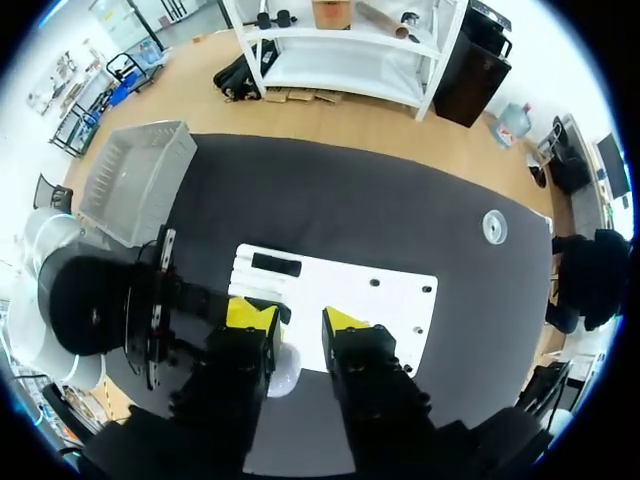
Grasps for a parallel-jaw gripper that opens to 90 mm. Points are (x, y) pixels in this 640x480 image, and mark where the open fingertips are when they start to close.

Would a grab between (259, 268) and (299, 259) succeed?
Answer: No

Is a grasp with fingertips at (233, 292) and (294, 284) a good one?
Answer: No

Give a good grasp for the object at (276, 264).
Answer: [[276, 280], [282, 250]]

